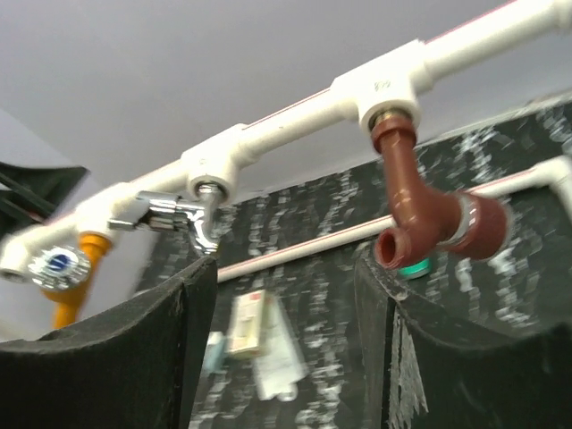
Operator: In a horizontally mirrored copy of this shot, the chrome tap near 160,210 sits on which side of the dark reddish-brown faucet near 452,221, right or left?
A) right B) left
Robot: A) right
Operator: From the camera's viewpoint, would 'go left of the chrome tap near 160,210' be a good hint for finding the dark reddish-brown faucet near 452,221?
A) yes B) no
Robot: B) no
